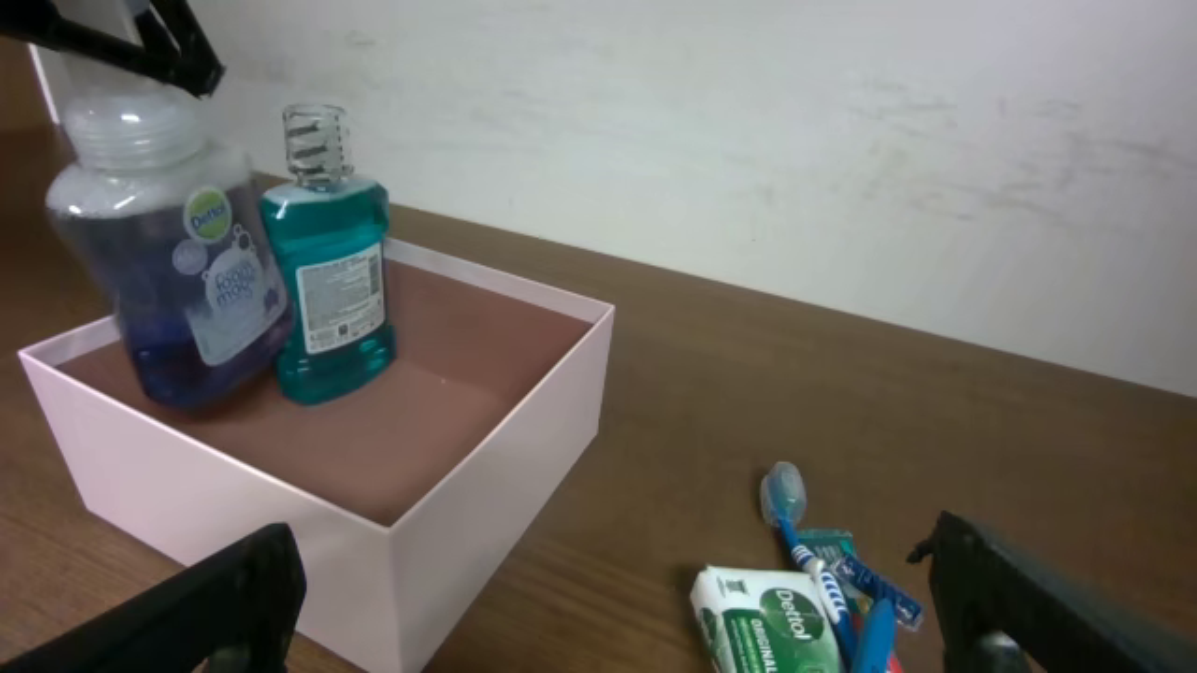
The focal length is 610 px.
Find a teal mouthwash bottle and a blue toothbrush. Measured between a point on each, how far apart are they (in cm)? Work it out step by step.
Teal mouthwash bottle: pixel (326, 208), depth ≈ 32.5 cm
Blue toothbrush: pixel (782, 492), depth ≈ 32.9 cm
Offset across the image ≈ 29.0 cm
Depth offset = 32.9 - 32.5 = 0.4 cm
Straight-line distance = √(offset across the image² + depth offset²) = √(29.0² + 0.4²) = 29.0 cm
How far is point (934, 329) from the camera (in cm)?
57.4
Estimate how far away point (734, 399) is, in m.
0.44
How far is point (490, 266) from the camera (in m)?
0.60
